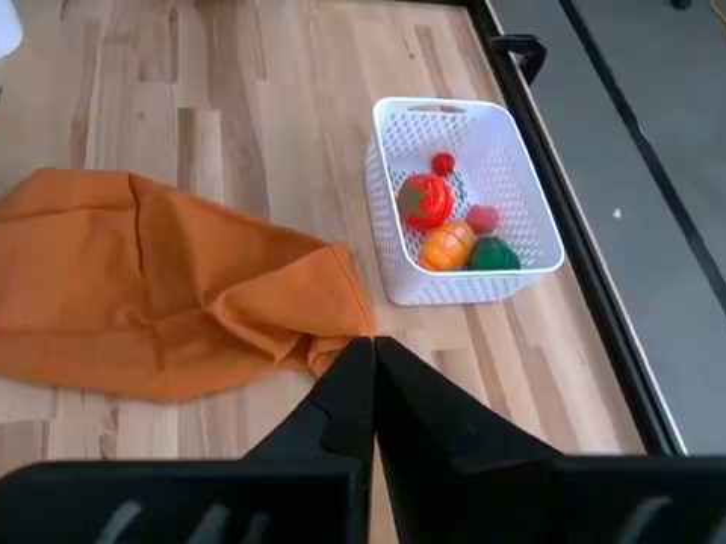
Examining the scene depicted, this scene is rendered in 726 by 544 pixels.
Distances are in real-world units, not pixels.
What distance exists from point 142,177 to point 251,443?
257mm

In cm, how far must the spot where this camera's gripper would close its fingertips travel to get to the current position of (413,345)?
34.8

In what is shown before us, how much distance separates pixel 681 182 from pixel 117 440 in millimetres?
2267

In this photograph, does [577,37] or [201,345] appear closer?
[201,345]

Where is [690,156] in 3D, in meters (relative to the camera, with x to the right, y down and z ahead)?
(1.360, -0.482, 2.121)

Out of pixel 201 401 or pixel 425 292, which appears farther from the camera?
pixel 425 292

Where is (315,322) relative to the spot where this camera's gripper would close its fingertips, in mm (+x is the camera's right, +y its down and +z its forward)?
(-42, 21, 279)

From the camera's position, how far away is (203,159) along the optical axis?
0.492 m

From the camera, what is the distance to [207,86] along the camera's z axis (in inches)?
21.27

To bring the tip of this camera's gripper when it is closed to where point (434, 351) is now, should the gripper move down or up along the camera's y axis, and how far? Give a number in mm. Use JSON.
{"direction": "down", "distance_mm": 54}

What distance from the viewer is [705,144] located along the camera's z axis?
7.168 ft

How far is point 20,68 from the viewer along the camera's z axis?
1.609 ft

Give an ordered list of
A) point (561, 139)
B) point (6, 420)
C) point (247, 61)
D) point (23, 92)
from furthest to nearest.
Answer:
1. point (561, 139)
2. point (247, 61)
3. point (23, 92)
4. point (6, 420)

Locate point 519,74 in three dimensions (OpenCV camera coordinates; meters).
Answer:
(0.205, -0.259, 0.658)

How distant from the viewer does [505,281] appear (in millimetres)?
439

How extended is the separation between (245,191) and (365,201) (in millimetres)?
123

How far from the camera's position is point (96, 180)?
16.54 inches

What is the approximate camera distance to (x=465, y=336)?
1.538 ft

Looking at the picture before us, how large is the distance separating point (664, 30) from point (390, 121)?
109.01 inches

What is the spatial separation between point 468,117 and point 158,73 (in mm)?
341

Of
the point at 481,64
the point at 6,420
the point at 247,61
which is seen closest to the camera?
the point at 6,420

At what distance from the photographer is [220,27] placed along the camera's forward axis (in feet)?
1.932

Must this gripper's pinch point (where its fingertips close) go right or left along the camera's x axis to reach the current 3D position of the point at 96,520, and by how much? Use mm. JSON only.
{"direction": "left", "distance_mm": 24}

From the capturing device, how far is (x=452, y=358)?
0.455 meters

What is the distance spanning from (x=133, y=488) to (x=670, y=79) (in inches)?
113.82

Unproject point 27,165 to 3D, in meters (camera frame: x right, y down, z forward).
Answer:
(-0.314, -0.100, 0.441)
